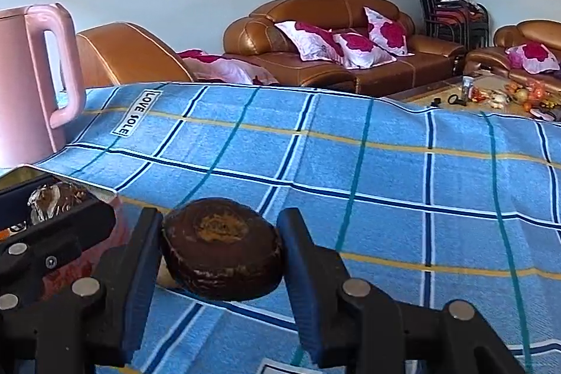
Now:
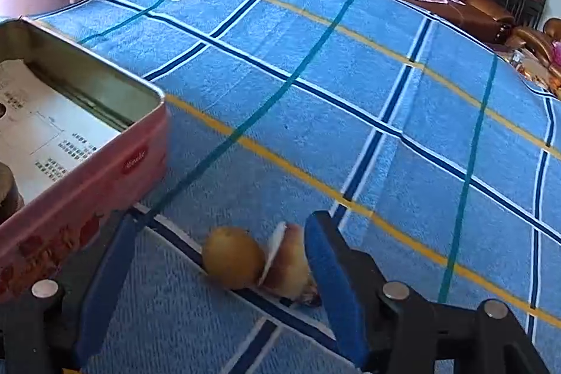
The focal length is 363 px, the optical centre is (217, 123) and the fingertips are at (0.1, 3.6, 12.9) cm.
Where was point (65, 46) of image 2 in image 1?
[59, 181]
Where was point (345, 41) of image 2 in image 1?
[247, 133]
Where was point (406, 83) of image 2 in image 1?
[295, 148]
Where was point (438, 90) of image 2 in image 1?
[321, 144]
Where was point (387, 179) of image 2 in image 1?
[280, 215]
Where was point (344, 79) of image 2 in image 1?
[248, 160]
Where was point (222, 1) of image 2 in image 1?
[158, 130]
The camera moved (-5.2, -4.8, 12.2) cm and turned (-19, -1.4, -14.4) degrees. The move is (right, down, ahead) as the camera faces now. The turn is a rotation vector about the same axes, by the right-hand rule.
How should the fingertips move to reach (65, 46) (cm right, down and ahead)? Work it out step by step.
Same point in image 1: (59, 181)
Lens distortion: too large to triangulate
Depth ~ 20.7 cm
Right of the camera ~ -9.4 cm
Down from the camera ~ -4.7 cm
From the fingertips = (right, down, depth) - fingertips = (-9.4, -4.7, 20.7) - (0.1, 3.6, 12.9) = (-9.5, -8.3, 7.8) cm
Between the fingers? no
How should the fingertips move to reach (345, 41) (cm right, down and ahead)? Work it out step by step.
Same point in image 1: (247, 133)
Lens distortion: too large to triangulate
Depth ~ 29.7 cm
Right of the camera ~ 11.1 cm
Down from the camera ~ -7.1 cm
From the fingertips = (right, down, depth) - fingertips = (11.1, -7.1, 29.7) - (0.1, 3.6, 12.9) = (11.0, -10.7, 16.8) cm
Between the fingers? no
